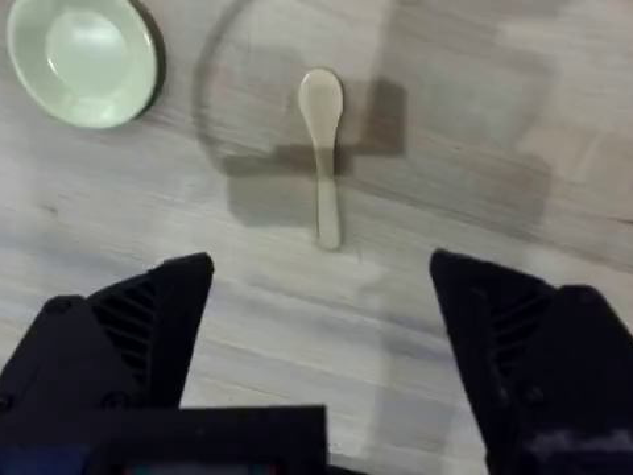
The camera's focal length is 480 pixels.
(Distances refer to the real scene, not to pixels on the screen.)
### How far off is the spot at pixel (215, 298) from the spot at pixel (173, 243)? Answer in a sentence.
A straight line from the spot at pixel (173, 243) to the spot at pixel (215, 298) would be 0.05 m long.

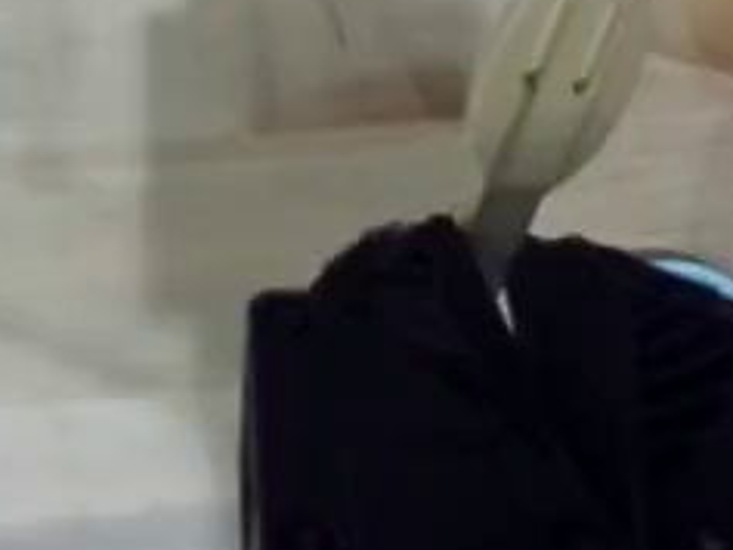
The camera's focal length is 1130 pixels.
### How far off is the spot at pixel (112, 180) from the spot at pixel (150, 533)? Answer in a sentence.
A straight line from the spot at pixel (150, 533) to the spot at pixel (112, 180) would be 0.13 m long.

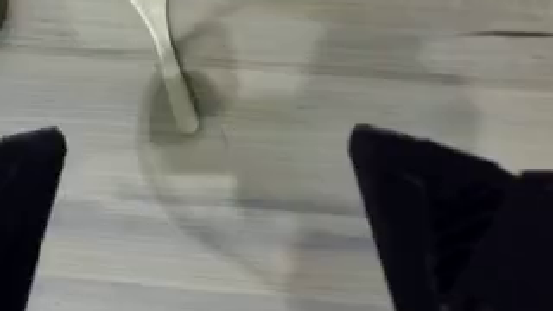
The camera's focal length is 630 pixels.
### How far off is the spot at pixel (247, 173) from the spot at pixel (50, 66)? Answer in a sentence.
A straight line from the spot at pixel (50, 66) to the spot at pixel (247, 173) would be 0.14 m long.

